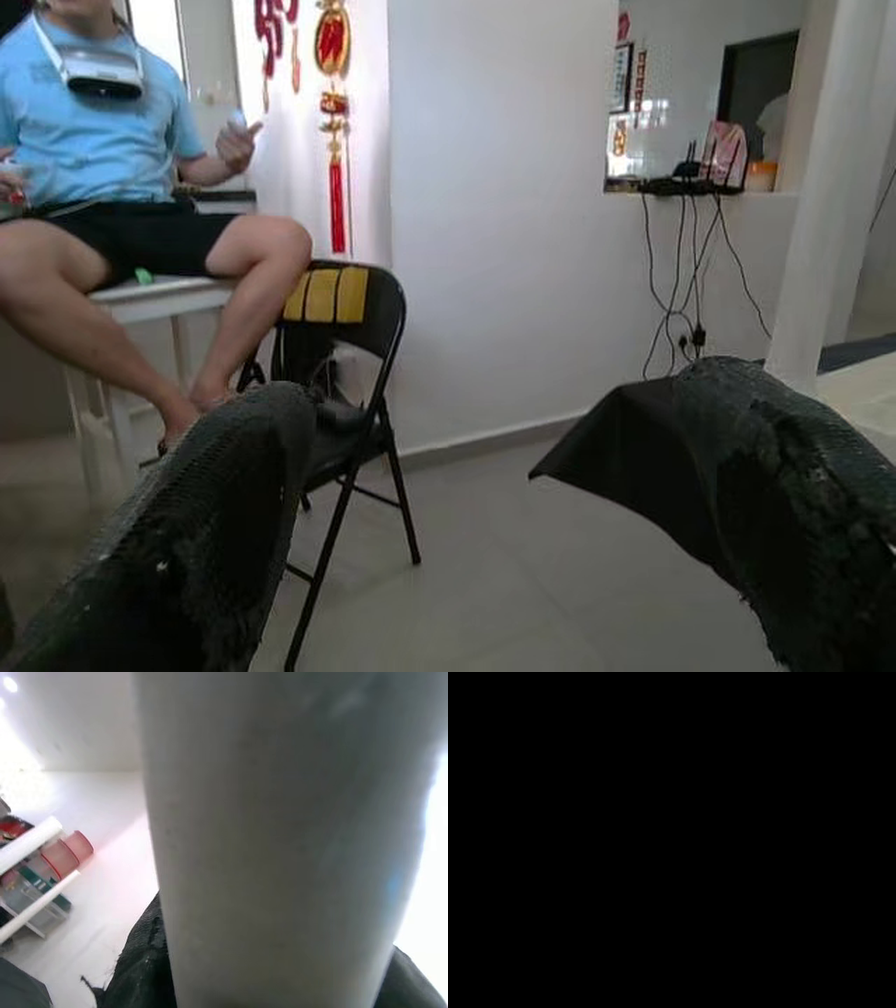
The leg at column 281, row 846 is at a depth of 5 cm.
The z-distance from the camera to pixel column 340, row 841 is 5 cm.
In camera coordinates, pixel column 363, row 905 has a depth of 6 cm.
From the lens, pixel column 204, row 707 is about 5 cm away.
